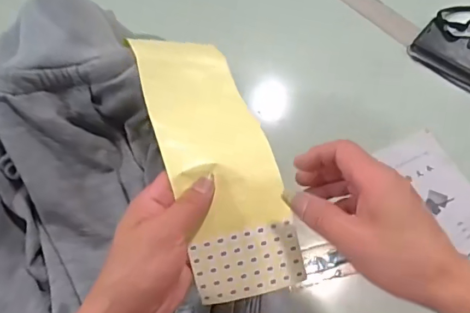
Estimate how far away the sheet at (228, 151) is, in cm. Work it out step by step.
Endpoints: (186, 42), (257, 296)
Actual span ≈ 22.9 cm
Span in the image = √((257 − 186)² + (296 − 42)²) = 264 px
Focal length ≈ 430 px
Depth = focal length × actual span ÷ span in the image = 430 × 22.9 ÷ 264 = 37.3 cm
